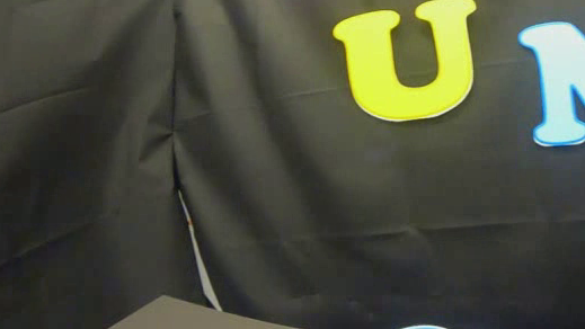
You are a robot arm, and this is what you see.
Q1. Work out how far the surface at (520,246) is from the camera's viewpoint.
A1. around 0.640 m

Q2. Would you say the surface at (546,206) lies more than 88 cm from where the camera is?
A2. nope

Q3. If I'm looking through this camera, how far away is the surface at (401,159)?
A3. around 0.793 m

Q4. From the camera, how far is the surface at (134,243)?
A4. around 0.882 m

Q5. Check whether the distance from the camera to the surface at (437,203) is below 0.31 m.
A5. nope

